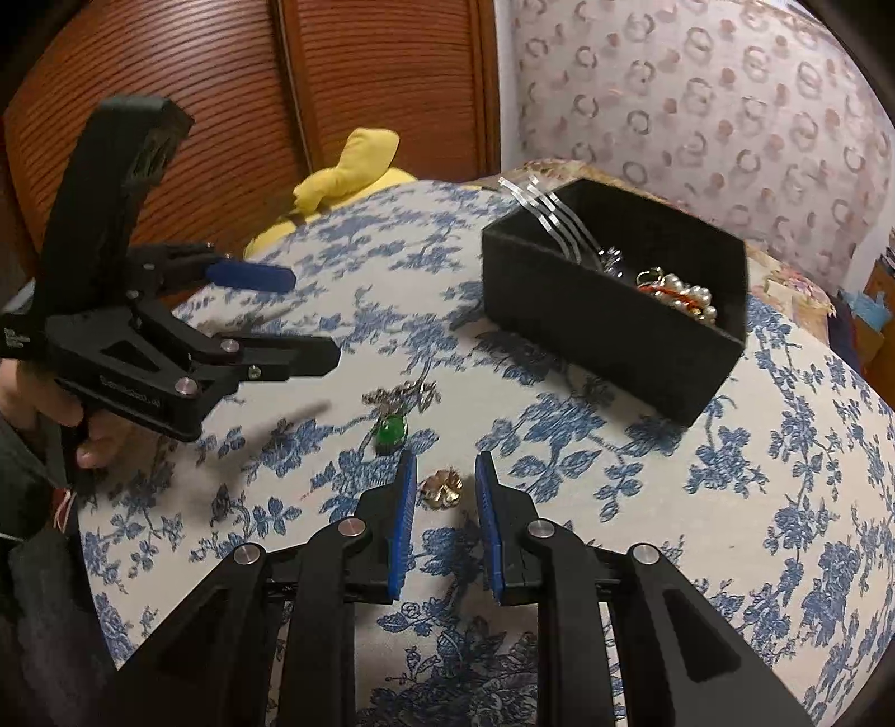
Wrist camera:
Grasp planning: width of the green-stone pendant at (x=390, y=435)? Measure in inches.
0.6 in
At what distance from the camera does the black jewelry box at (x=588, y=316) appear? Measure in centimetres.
14.2 cm
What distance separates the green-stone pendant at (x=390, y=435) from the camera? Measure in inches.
5.6 in
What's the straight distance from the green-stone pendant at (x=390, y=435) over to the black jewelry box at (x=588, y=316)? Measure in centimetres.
10.0 cm
